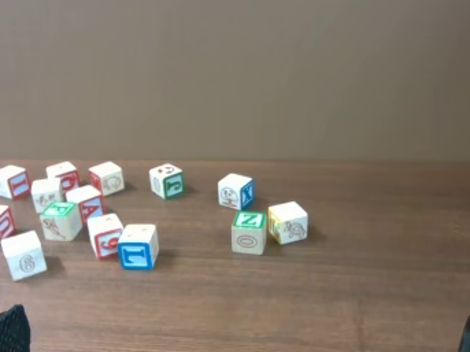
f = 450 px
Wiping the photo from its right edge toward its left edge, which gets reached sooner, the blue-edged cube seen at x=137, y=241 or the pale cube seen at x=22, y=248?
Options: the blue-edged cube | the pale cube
the blue-edged cube

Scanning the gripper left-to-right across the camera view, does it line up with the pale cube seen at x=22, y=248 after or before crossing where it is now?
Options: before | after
before

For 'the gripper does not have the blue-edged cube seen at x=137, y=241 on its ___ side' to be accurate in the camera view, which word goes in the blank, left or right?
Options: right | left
right

